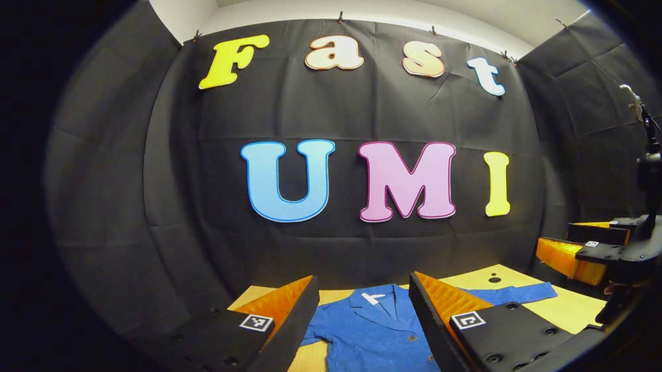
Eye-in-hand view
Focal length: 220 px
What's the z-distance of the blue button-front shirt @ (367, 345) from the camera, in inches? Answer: The blue button-front shirt @ (367, 345) sits about 15.3 in away.
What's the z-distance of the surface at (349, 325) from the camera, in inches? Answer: The surface at (349, 325) sits about 19.4 in away.
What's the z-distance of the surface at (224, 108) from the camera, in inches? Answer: The surface at (224, 108) sits about 27.8 in away.
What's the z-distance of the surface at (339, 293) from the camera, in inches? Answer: The surface at (339, 293) sits about 29.2 in away.
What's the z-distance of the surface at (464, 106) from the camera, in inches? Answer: The surface at (464, 106) sits about 28.8 in away.
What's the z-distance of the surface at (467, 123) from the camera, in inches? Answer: The surface at (467, 123) sits about 28.8 in away.
